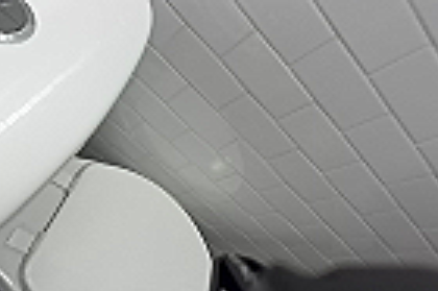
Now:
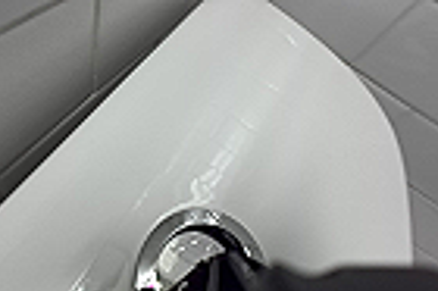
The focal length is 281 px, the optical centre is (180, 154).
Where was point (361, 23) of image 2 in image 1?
out of view
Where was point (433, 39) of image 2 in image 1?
out of view
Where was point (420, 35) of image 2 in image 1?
out of view
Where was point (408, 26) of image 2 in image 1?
out of view
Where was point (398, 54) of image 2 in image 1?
out of view
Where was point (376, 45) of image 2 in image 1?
out of view
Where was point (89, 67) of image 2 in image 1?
out of view
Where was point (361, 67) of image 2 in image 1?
out of view
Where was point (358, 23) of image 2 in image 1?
out of view
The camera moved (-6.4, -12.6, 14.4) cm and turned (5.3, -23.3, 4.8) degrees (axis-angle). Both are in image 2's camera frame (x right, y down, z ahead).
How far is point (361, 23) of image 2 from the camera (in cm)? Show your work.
Match in image 1: out of view, so can't triangulate
Depth by eye ≈ 25.3 cm
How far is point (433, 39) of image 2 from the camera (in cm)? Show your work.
Match in image 1: out of view, so can't triangulate
Depth by eye ≈ 23.3 cm
